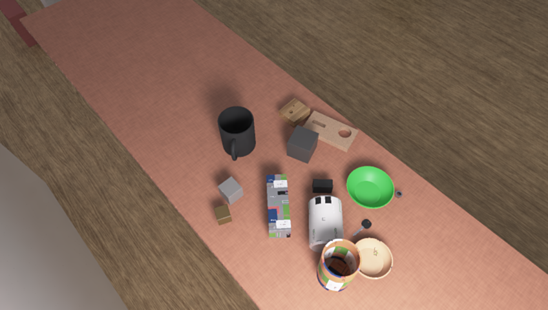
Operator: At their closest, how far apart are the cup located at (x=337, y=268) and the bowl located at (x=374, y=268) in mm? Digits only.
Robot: 5
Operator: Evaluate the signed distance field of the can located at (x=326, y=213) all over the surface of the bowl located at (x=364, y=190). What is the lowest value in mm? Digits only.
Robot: 32
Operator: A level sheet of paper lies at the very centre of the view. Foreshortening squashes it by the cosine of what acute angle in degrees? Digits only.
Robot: 32
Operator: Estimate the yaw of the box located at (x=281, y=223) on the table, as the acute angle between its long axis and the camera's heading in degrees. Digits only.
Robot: 3
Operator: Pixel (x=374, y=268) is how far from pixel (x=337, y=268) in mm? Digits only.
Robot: 81
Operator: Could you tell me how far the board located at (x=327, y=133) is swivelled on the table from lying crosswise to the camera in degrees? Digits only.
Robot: 31
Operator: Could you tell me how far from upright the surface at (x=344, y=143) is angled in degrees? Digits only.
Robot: 89
